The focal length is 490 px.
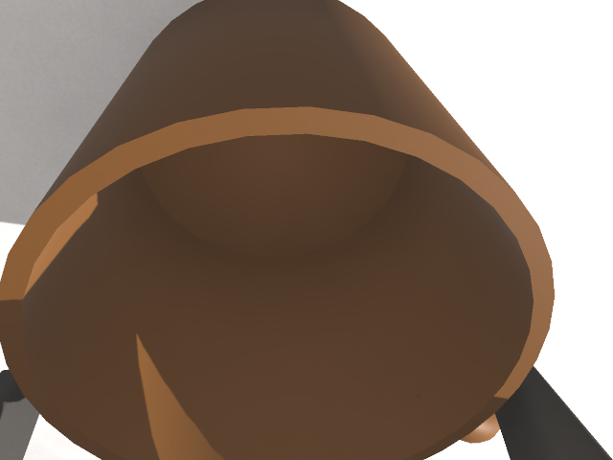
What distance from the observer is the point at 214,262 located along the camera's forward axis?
14.1 cm

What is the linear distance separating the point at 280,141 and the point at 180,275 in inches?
1.73

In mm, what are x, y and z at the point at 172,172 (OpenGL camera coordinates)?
(-36, 16, -132)

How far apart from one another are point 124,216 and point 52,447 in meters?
0.148

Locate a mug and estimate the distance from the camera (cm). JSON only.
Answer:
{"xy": [275, 255], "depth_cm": 15.1}

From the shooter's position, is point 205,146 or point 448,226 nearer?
point 448,226

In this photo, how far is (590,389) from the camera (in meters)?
0.213

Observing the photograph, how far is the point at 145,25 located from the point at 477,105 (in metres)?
0.087

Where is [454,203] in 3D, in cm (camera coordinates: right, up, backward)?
(3.1, 0.5, -10.1)

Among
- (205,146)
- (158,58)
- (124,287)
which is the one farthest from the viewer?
(205,146)

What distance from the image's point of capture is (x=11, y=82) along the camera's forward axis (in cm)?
11.9

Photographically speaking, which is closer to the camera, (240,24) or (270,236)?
(240,24)

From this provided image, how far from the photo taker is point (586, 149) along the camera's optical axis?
14.3 centimetres

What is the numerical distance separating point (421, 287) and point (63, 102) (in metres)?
0.100

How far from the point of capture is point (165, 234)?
0.132m

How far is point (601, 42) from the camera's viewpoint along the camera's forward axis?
0.125 m

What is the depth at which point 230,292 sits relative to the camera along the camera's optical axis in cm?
13.4

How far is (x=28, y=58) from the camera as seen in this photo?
116 millimetres
